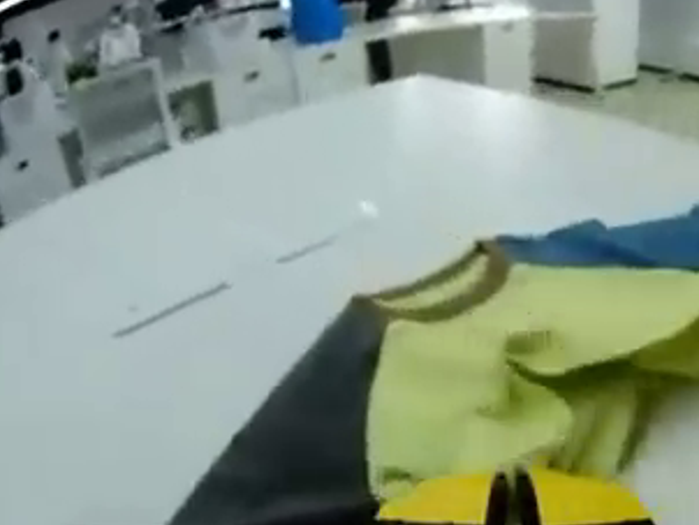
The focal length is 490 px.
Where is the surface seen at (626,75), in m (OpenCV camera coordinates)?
(2.413, -1.768, 3.739)

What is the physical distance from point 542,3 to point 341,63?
2.60m

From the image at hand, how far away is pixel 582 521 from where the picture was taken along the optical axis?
75mm

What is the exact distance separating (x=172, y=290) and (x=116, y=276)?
0.11 m

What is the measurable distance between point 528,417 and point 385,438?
0.08 m

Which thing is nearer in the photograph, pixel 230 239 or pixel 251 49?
pixel 230 239

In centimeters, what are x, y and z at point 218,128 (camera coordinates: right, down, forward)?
(-64.9, -61.2, 222.6)

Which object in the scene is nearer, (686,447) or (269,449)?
(686,447)

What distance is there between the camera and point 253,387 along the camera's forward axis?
32.5cm

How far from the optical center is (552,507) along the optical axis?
3.29 inches

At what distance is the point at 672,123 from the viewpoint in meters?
2.77

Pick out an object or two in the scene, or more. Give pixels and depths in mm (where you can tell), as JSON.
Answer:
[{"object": "white tabletop", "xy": [31, 322]}, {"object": "garment", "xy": [514, 368], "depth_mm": 269}]

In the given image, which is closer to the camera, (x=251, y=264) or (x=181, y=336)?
(x=181, y=336)

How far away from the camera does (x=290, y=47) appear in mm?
2331

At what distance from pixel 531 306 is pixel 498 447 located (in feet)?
0.43

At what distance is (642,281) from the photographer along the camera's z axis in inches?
12.40

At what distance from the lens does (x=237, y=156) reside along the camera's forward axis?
78.2 cm

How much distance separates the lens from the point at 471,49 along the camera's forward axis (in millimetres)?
2767
